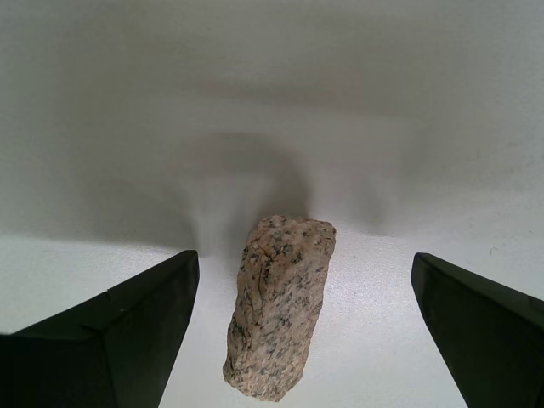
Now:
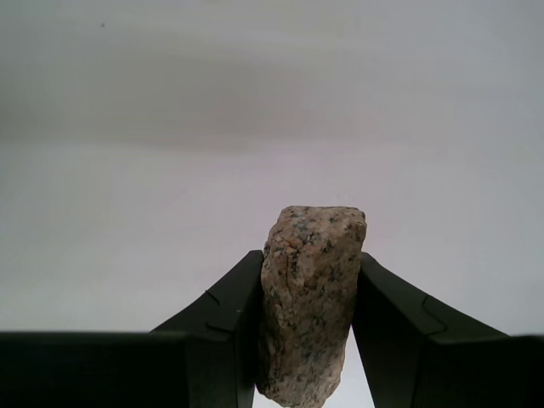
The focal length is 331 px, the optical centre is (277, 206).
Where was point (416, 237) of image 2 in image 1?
out of view
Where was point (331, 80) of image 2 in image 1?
out of view
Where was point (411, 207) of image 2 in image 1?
out of view
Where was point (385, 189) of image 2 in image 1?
out of view
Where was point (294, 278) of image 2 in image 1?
moved
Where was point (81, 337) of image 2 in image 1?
on the gripper
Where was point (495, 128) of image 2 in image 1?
out of view
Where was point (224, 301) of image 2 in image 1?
on the gripper
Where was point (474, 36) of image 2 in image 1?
out of view
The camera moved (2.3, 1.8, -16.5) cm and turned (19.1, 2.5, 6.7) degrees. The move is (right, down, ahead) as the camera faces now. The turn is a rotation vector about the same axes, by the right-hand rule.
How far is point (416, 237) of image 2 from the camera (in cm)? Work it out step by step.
Match in image 1: out of view, so can't triangulate
Depth by eye ~ 30.1 cm
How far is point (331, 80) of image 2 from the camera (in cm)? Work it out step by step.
Match in image 1: out of view, so can't triangulate
Depth by eye ~ 29.1 cm
